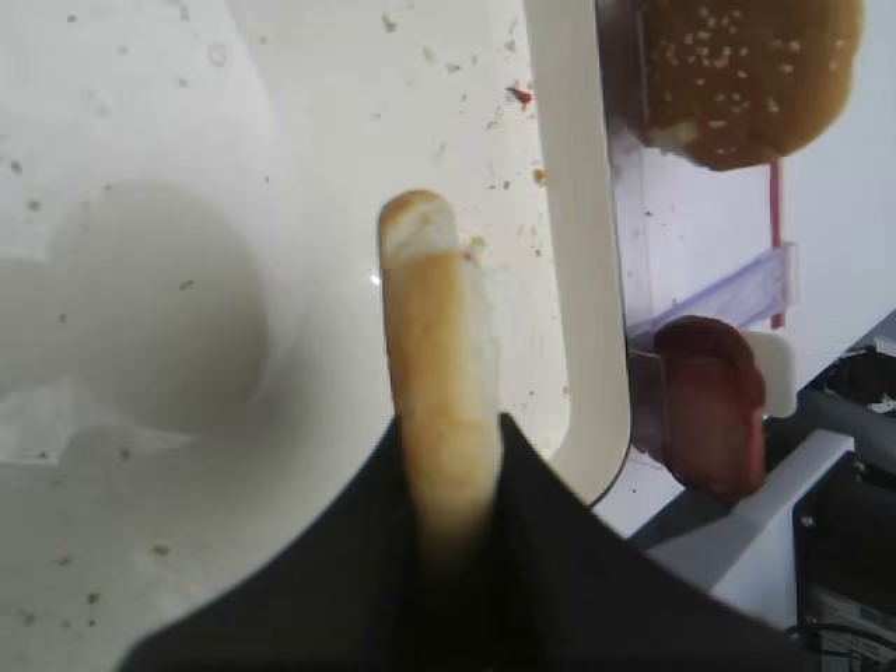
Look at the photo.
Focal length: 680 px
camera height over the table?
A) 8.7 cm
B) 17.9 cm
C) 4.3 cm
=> B
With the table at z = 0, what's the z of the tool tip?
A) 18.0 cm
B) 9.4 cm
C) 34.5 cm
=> B
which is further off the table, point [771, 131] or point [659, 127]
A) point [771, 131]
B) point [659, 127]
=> A
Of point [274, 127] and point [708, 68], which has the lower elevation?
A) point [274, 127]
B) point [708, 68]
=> A
